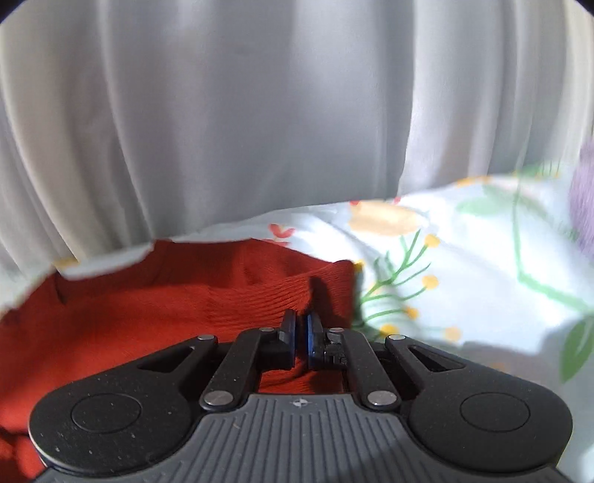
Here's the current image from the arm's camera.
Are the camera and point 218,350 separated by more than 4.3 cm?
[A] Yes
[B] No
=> A
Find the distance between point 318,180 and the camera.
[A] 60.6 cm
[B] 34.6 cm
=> B
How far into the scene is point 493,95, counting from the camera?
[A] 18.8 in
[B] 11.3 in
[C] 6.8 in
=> B
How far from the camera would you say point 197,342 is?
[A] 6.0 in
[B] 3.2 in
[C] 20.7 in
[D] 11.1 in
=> B
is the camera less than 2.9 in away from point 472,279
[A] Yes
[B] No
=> B
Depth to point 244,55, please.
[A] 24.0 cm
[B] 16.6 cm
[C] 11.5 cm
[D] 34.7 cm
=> A
